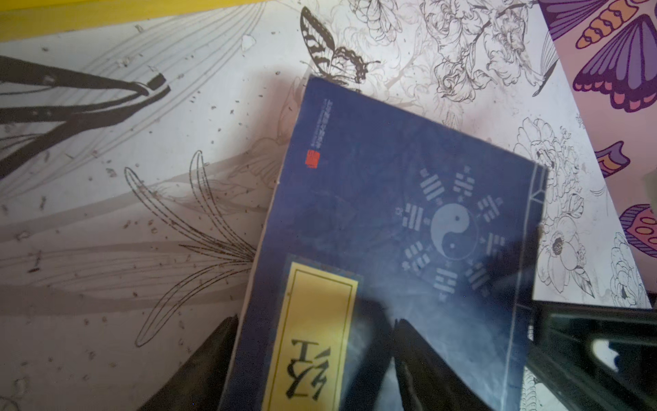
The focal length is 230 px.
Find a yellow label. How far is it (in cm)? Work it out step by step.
Pixel: (304, 380)
Endpoints: (276, 335), (346, 349)
Apparent span = sqrt((346 - 276)^2 + (349 - 335)^2) = 71 px
True span: about 2.7 cm
Depth = focal length * true span / apparent span = 230 * 2.7 / 71 = 8.7 cm
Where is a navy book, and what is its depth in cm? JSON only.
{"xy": [400, 233], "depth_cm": 10.1}
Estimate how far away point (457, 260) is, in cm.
10.5
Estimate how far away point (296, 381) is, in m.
0.08
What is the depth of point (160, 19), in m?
0.12
